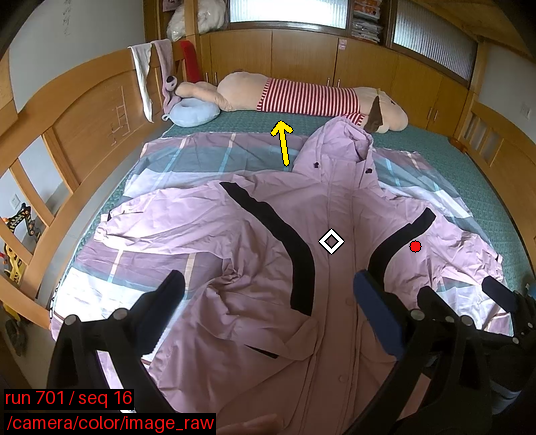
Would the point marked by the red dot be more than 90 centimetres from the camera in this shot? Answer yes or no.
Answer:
No
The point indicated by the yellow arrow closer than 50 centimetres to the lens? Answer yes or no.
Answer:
No
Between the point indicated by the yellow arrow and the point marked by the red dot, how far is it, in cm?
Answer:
76.2
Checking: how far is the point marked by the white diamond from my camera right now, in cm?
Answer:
44.5
